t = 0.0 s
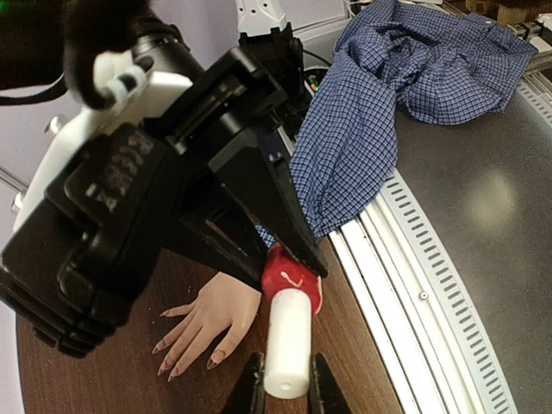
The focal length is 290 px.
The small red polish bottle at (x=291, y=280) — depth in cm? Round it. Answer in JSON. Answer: {"value_cm": 12}
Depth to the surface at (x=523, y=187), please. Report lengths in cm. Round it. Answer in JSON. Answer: {"value_cm": 33}
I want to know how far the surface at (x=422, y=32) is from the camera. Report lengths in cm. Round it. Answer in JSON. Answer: {"value_cm": 42}
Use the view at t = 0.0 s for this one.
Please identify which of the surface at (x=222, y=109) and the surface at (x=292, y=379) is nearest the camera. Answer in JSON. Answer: {"value": "surface at (x=292, y=379)"}
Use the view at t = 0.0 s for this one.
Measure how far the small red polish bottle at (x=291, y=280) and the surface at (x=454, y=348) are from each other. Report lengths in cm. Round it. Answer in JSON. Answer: {"value_cm": 28}
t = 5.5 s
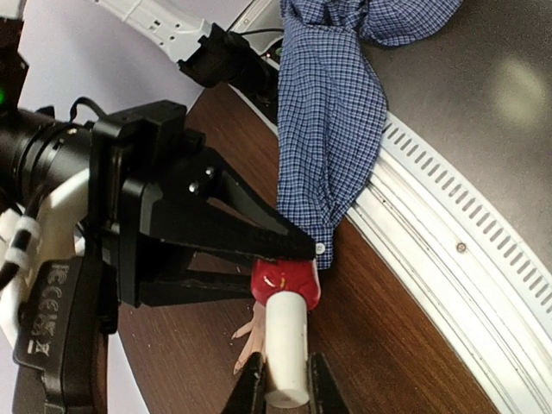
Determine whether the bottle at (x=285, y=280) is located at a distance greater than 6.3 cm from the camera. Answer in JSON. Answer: {"value": true}
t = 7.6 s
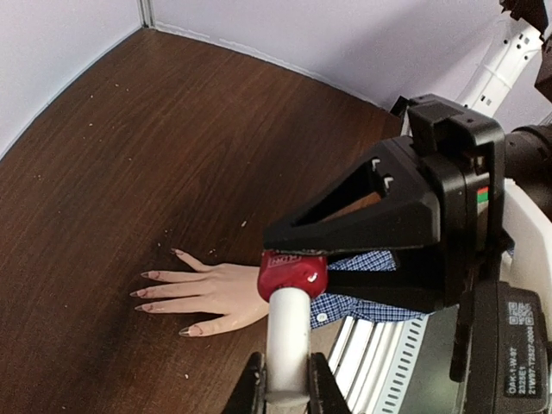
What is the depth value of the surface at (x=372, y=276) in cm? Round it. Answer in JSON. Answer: {"value_cm": 13}
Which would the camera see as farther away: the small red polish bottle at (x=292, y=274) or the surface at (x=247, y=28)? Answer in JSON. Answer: {"value": "surface at (x=247, y=28)"}
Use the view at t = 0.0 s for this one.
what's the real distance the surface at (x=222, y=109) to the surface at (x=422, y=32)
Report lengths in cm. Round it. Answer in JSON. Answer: {"value_cm": 51}
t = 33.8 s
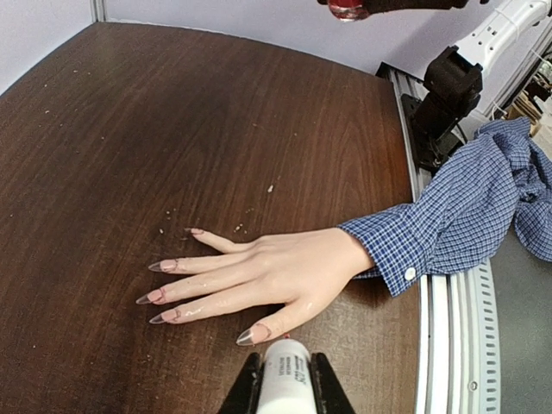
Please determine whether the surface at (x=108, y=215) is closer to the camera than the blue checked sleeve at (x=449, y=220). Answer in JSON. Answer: {"value": true}
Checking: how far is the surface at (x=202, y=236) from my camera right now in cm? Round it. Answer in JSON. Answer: {"value_cm": 25}
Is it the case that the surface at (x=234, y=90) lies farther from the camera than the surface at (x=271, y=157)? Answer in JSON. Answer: {"value": true}
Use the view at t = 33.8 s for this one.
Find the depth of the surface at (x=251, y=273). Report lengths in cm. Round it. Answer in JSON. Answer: {"value_cm": 23}
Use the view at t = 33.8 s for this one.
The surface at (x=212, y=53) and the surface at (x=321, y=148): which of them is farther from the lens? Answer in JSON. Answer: {"value": "surface at (x=212, y=53)"}
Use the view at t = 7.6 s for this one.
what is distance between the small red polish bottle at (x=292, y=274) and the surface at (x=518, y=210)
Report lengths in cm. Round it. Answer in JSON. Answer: {"value_cm": 9}
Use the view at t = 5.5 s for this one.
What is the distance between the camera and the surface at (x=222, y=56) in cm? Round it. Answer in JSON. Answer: {"value_cm": 35}
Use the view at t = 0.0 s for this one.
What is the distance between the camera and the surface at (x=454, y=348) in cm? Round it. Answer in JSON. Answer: {"value_cm": 27}
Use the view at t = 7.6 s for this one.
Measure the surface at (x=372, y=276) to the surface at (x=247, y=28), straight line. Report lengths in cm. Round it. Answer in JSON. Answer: {"value_cm": 66}
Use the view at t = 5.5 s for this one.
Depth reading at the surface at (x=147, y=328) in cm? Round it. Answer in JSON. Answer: {"value_cm": 59}
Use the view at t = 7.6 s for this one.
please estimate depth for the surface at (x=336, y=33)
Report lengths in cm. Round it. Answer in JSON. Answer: {"value_cm": 51}
